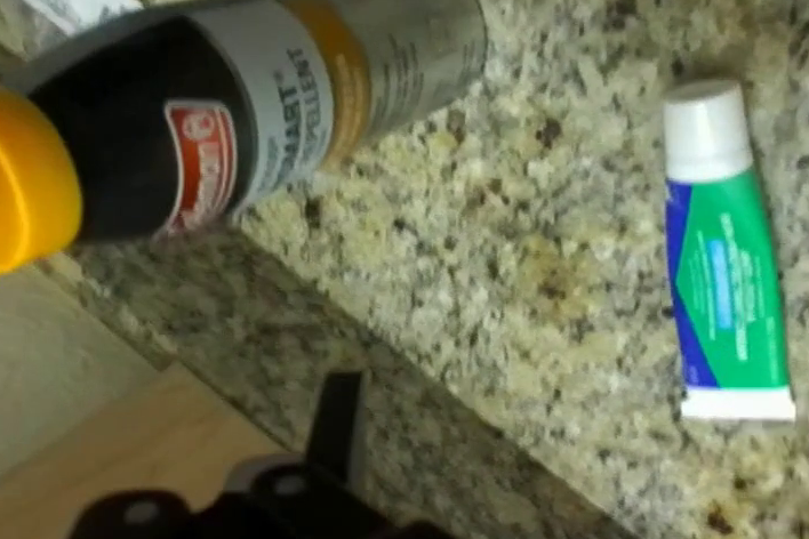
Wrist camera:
### To land on the yellow-capped spray bottle, should the green tube move up or down on screen?
up

### camera-relative depth of the yellow-capped spray bottle versus the green tube: farther or closer?
closer

### Left or right: which way does the yellow-capped spray bottle travel to reach the green tube in this shot?
right

### Is the green tube thinner than 20 mm in width? Write 1 for yes and 0 for no.
0

